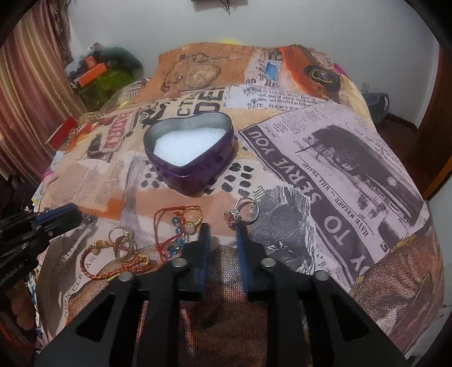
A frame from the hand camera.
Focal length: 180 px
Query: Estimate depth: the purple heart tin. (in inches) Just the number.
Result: 5.8
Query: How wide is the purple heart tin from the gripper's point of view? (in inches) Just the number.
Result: 3.3
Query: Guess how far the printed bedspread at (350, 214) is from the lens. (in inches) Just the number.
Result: 4.5
